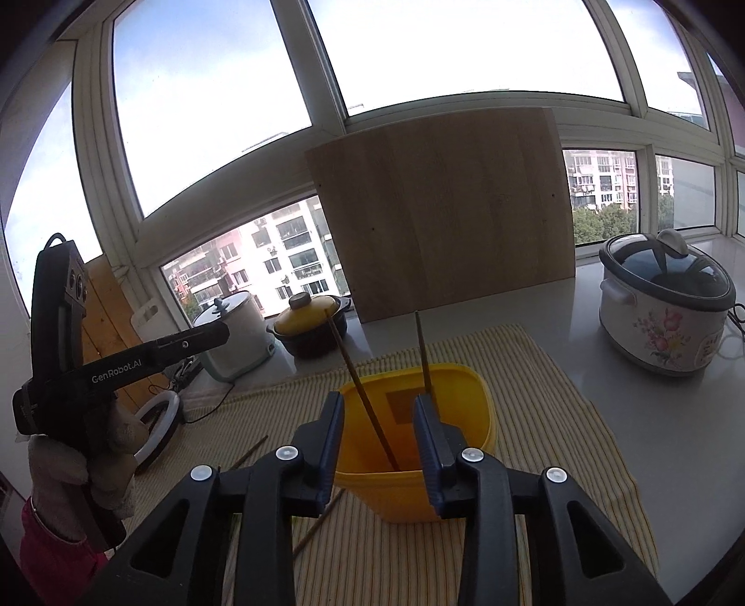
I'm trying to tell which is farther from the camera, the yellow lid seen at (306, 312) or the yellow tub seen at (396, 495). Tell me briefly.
That's the yellow lid.

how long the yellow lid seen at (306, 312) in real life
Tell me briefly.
14.2 centimetres or so.

